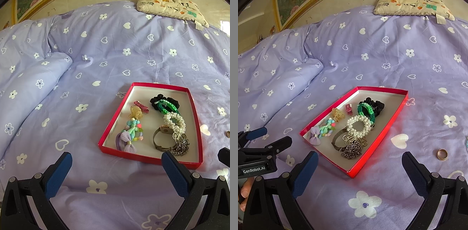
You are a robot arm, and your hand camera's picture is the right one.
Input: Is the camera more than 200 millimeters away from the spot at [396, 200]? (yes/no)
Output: no
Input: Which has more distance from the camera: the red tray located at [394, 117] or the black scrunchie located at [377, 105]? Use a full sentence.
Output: Measured from the camera, the farther of the black scrunchie located at [377, 105] and the red tray located at [394, 117] is the black scrunchie.
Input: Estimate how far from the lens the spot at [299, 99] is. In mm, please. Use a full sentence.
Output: The spot at [299, 99] appears at a camera distance of 569 millimeters.
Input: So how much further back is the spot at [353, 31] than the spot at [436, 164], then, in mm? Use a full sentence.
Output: Along the viewing axis, the spot at [353, 31] lies beyond the spot at [436, 164] by 338 millimeters.
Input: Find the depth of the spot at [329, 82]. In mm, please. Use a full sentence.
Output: Looking through the camera, the spot at [329, 82] is about 587 millimeters away.
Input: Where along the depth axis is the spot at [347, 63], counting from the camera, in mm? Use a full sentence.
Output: The distance from the camera to the spot at [347, 63] is 605 millimeters.
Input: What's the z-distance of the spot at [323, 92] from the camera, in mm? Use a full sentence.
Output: The camera's distance to the spot at [323, 92] comes out to 523 millimeters.
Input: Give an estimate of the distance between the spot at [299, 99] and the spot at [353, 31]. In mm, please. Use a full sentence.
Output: Between the spot at [299, 99] and the spot at [353, 31], the distance is 493 millimeters.
